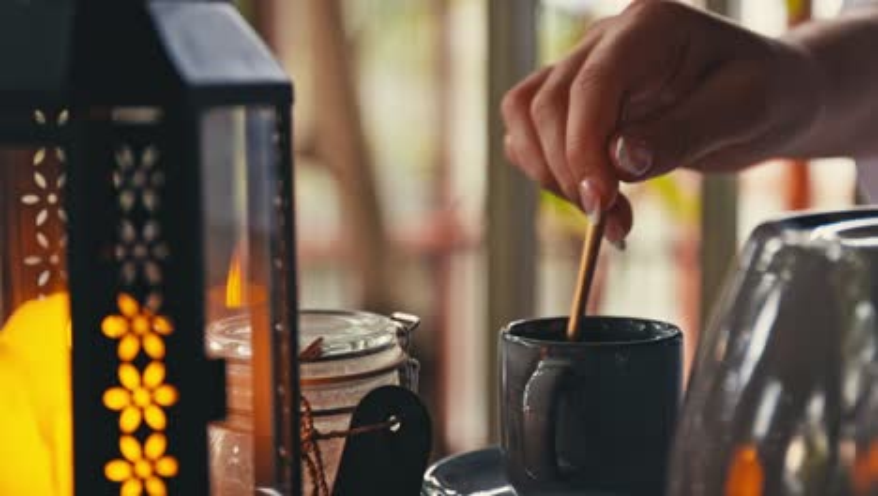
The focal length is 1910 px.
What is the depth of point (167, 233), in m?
0.704
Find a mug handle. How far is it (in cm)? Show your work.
Position in the image: (543, 418)
Edges: (537, 480), (548, 359)
Span in the image = sqrt((548 - 537)**2 + (480 - 359)**2) = 121 px
True span ~ 5.3 cm
Distance from the camera = focal length * true span / span in the image = 1910 * 5.3 / 121 = 83.7 cm
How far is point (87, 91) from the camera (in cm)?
69.4
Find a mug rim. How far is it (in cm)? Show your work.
Position in the image: (590, 344)
Edges: (501, 333), (681, 333)
Span in the image = 681 - 501 = 180 px
True span ~ 8.3 cm
Distance from the camera = focal length * true span / span in the image = 1910 * 8.3 / 180 = 88.1 cm
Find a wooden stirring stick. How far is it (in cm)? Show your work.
Position in the image: (586, 275)
Edges: (571, 341), (599, 215)
Span in the image = sqrt((599 - 571)**2 + (341 - 215)**2) = 129 px
True span ~ 6.0 cm
Distance from the camera = focal length * true span / span in the image = 1910 * 6.0 / 129 = 88.8 cm
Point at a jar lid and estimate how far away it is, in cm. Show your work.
Position in the image: (312, 329)
Edges: (207, 337), (398, 329)
Span in the image = sqrt((398 - 207)**2 + (337 - 329)**2) = 191 px
True span ~ 8.5 cm
Distance from the camera = focal length * true span / span in the image = 1910 * 8.5 / 191 = 85.0 cm
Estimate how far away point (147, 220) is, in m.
0.707
